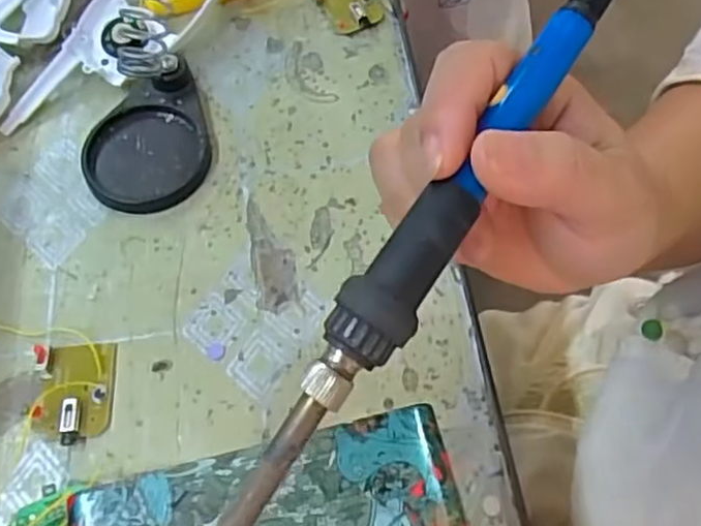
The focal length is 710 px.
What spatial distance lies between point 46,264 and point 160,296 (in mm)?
63

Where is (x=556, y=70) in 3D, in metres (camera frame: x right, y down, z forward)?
(0.060, -0.056, 0.200)

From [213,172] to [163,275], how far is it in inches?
2.52

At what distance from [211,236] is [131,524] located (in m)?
0.170

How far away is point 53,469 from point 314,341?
0.125 meters

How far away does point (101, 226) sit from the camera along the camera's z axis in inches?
14.57

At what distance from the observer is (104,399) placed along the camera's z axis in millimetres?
329

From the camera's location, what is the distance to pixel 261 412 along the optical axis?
32.9 cm

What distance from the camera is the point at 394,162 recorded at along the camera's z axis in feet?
0.724

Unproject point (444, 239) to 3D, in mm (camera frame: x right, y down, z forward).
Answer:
(25, -7, 190)

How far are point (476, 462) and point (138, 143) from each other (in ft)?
0.788

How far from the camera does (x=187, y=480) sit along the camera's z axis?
0.228m

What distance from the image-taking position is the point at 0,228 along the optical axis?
370 mm

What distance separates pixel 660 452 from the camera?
317 millimetres

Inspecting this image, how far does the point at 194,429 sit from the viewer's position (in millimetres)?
327

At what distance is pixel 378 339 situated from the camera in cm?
18.6

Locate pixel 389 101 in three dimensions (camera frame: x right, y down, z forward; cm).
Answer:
(2.2, -9.5, 40.0)
